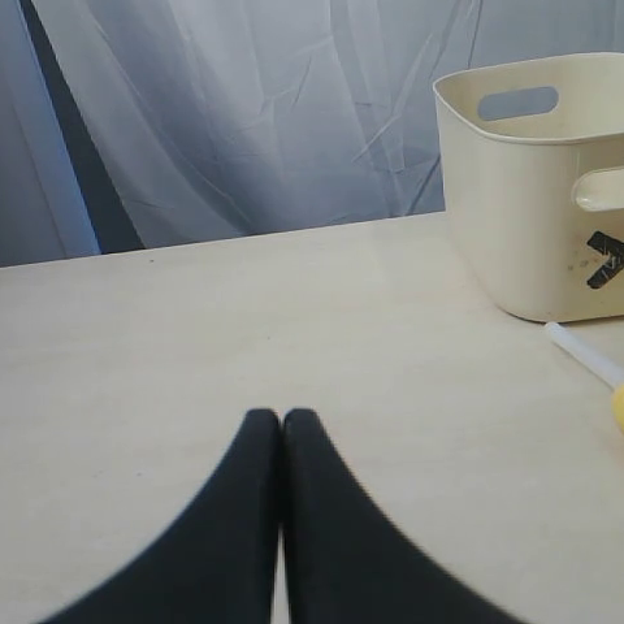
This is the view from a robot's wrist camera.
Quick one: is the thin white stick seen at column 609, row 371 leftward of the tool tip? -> no
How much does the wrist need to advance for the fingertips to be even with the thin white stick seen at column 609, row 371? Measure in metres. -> Roughly 0.268 m.
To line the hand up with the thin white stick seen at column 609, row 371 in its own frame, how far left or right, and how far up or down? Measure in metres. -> Right by 0.212 m, down by 0.127 m.
